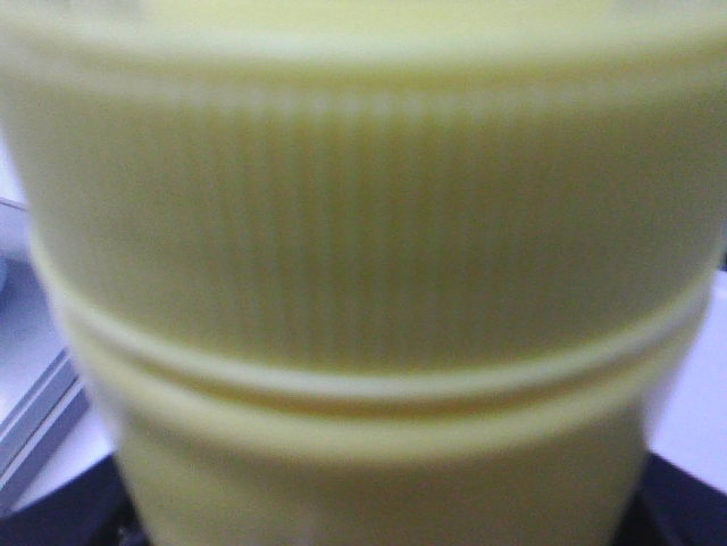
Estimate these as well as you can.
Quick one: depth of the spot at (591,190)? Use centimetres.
12.3
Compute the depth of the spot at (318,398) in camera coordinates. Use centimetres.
11.4
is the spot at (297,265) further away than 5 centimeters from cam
Yes.
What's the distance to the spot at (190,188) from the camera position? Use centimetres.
11.3
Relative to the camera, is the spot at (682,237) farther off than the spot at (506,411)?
Yes.
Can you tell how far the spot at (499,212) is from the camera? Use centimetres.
11.3
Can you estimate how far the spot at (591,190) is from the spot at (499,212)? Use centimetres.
2.5
